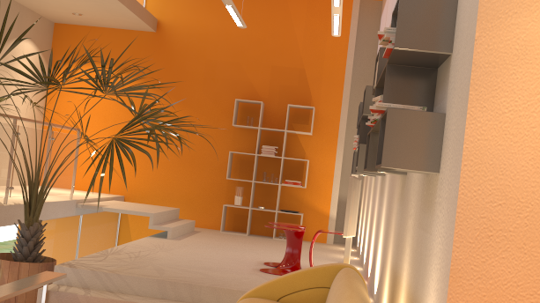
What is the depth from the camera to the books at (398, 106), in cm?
367.2
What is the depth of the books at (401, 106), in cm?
368.4
